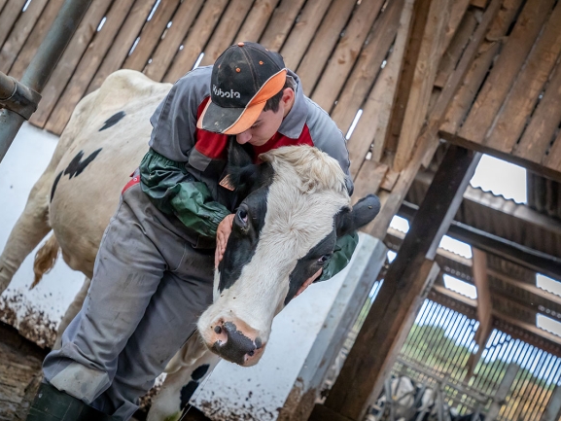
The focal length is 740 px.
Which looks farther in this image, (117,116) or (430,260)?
(430,260)

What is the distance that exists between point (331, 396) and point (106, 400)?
3546 millimetres

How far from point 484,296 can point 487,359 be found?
2727 mm

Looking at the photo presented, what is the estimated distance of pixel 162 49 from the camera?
19.3 feet

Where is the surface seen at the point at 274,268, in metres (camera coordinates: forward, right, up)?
(2.42, -0.02, -0.19)

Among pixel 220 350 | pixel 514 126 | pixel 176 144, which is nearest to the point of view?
pixel 220 350

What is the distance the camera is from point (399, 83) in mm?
4704

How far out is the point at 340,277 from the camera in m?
4.92

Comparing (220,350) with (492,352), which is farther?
(492,352)

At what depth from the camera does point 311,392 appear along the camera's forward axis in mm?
4855

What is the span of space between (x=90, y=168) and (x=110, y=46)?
8.61 feet

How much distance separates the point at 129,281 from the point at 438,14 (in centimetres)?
263

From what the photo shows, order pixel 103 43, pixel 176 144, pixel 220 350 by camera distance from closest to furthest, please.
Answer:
pixel 220 350, pixel 176 144, pixel 103 43

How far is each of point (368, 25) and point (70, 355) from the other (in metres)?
3.56

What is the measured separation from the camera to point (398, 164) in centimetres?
489

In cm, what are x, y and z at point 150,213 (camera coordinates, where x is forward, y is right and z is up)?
(272, -48, -1)

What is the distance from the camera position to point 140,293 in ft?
8.59

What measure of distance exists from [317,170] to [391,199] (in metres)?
2.39

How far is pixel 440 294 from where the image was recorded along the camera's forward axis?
1745cm

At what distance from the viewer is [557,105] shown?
4722 mm

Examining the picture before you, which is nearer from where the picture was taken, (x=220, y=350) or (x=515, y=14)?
(x=220, y=350)

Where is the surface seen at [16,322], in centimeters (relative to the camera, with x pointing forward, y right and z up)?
(567, -202, -85)

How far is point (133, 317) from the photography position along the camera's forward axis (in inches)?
103
